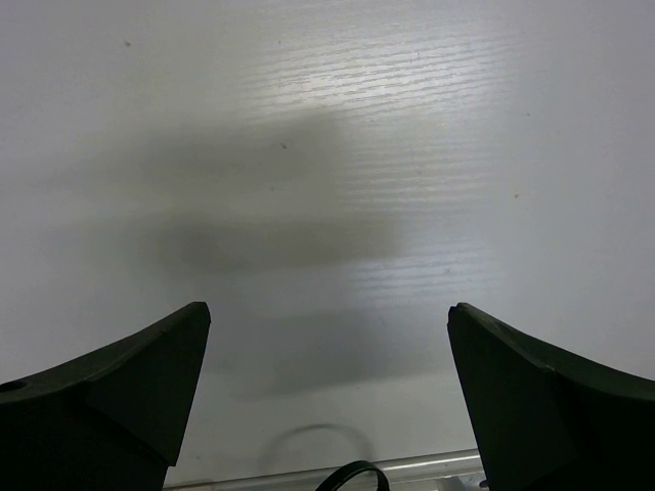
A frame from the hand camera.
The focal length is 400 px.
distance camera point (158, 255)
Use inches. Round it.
8 inches
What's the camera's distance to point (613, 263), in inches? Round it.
8 inches
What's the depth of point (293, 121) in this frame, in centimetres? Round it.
18 centimetres
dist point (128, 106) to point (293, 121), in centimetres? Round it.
7 centimetres
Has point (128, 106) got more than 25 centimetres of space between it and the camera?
Nope
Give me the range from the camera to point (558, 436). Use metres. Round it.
0.08 metres
